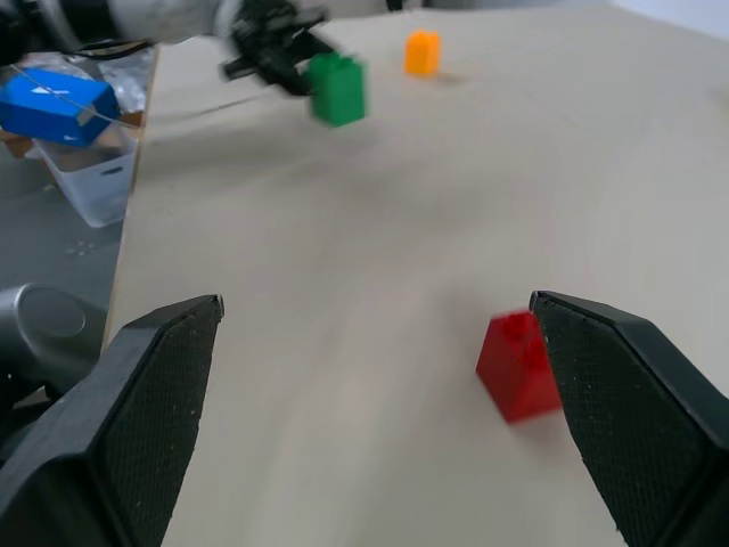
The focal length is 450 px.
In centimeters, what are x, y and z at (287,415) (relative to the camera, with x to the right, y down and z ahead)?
(-3.0, 6.2, 19.3)

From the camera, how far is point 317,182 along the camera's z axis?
335 mm

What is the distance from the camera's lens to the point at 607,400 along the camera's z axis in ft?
0.24

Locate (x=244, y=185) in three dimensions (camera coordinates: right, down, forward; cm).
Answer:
(-8.4, -6.4, 33.5)

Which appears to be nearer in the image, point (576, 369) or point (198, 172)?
point (576, 369)

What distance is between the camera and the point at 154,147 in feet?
1.24

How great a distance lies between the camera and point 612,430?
72 millimetres

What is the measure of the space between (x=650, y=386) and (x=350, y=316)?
0.18 m

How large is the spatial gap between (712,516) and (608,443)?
0.02 meters

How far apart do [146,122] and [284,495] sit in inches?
14.61

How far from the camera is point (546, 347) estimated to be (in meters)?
0.10

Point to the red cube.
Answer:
[519,364]

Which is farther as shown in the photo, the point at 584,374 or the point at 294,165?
the point at 294,165

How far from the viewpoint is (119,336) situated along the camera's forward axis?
7.2 centimetres

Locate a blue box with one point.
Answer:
(51,98)

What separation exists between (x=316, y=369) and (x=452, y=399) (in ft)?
0.21

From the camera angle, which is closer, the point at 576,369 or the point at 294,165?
the point at 576,369

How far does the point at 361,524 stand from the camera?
159 mm

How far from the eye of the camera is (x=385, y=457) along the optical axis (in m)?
0.18
